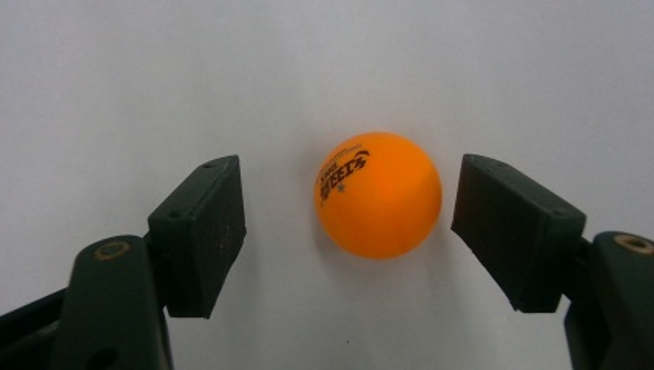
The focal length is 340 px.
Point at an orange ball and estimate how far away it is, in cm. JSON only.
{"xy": [378, 193], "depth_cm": 9.2}
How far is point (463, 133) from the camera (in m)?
0.13
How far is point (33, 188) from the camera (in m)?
0.14
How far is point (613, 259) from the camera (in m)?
0.06
